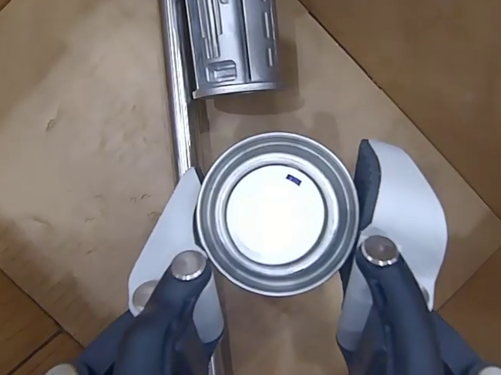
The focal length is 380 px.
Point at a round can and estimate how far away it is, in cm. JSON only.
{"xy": [277, 219], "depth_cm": 9.2}
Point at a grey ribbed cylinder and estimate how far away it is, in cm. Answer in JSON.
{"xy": [235, 22], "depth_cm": 15.3}
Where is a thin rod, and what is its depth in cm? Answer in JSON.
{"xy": [176, 71], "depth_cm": 17.4}
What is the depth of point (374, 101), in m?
0.21
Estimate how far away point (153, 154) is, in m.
0.20
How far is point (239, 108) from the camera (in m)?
0.20
